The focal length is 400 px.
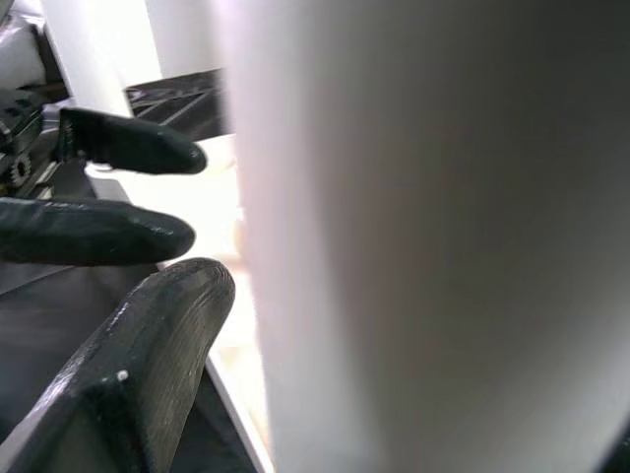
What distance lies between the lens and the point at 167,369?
0.07 metres

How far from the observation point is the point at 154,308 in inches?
2.72

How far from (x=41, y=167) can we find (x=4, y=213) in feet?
0.19

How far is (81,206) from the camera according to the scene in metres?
0.14

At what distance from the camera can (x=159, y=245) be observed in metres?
0.14

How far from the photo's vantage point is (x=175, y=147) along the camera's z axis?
0.21m

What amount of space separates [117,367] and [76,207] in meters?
0.10

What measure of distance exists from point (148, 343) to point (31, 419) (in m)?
0.02

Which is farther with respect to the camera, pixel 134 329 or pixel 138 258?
pixel 138 258

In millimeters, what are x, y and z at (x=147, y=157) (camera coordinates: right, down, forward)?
(-92, -41, 217)

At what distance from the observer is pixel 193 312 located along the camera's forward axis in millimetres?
77

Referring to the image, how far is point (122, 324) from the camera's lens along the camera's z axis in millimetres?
65

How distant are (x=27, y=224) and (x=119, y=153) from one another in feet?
0.32

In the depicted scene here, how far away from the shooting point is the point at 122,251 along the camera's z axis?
13.9cm

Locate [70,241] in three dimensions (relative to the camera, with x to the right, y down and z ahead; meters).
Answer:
(-0.083, 0.003, 0.134)

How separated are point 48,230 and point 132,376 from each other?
0.10 meters

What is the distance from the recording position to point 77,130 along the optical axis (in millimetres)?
208

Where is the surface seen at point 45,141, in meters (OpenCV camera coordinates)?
(-0.126, -0.042, 0.186)
